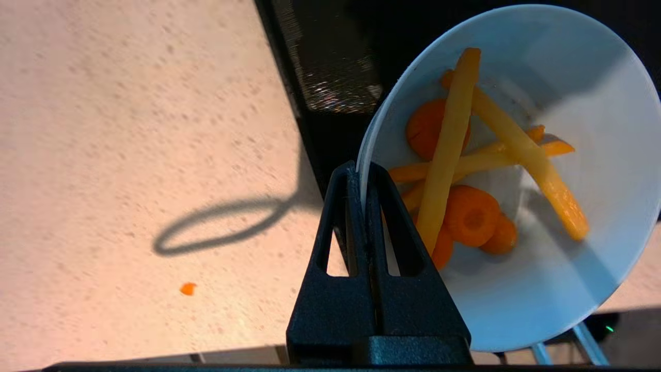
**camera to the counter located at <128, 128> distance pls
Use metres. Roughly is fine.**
0.21

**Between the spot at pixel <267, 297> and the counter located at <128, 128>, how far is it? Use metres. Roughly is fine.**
0.14

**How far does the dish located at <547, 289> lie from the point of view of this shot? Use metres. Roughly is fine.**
0.16

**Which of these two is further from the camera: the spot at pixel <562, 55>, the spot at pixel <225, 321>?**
spot at pixel <225, 321>

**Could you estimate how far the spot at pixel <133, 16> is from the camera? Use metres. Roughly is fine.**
0.19

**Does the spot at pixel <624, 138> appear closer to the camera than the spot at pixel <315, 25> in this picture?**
Yes.

